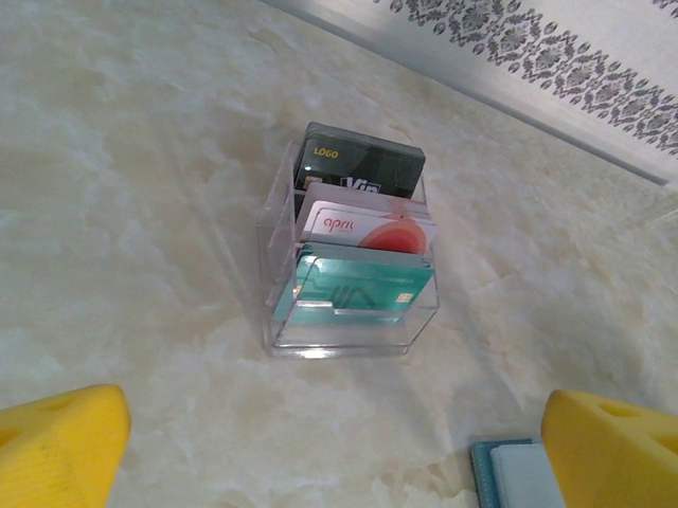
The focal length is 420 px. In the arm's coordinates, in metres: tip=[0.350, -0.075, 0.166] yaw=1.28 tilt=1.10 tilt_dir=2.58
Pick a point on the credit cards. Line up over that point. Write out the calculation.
Credit cards: pixel (366, 227)
Spot straight below the gripper: (192, 471)
Error right in the image ≈ 0.064 m
Error up in the image ≈ 0.129 m
Image right, in the arm's axes = (cos(yaw), sin(yaw)) = (cos(1.28), sin(1.28)) = (0.287, 0.958)
Image up, in the arm's axes = (-sin(yaw), cos(yaw)) = (-0.958, 0.287)
Move = error right × image right + error up × image up = 0.064 × (0.287, 0.958) + 0.129 × (-0.958, 0.287) = (-0.105, 0.098) m
Goal = tip + move = (0.350, -0.075) + (-0.105, 0.098) = (0.245, 0.023) m
Length of the move = √((-0.105)² + 0.098²) = 0.144 m
Lined up before the move (within 0.02 m)? 0.144 ≥ 0.02, so no
